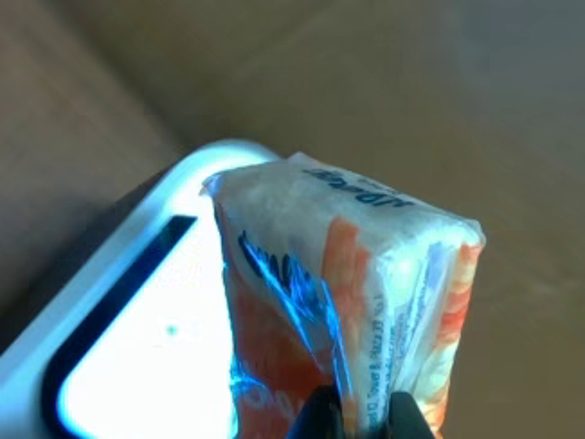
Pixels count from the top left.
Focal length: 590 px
Input: what is distance of pixel <486, 173> to the camera
(in inches) Leave out the unit.
Output: 8.6
Input: Is there a small orange-and-white packet in this image?
Output: yep
Input: Say the depth of pixel <530, 49>. (in inches) Leave out the unit.
Output: 7.2
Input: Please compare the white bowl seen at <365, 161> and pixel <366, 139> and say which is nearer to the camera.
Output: not in view
